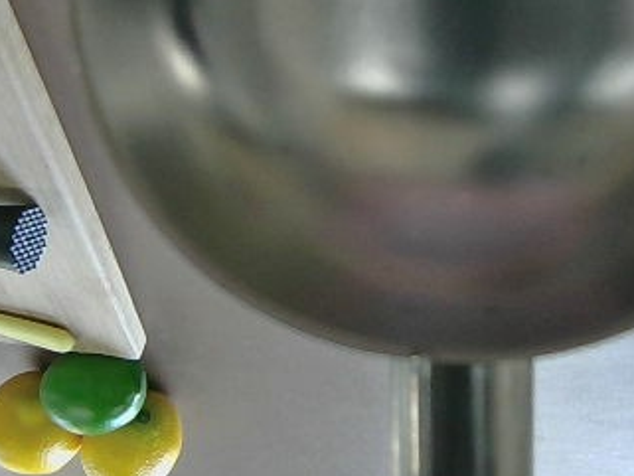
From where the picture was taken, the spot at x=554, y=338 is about 102 mm away.
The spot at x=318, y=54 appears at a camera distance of 102 mm.
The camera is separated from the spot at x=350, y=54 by 102 mm.
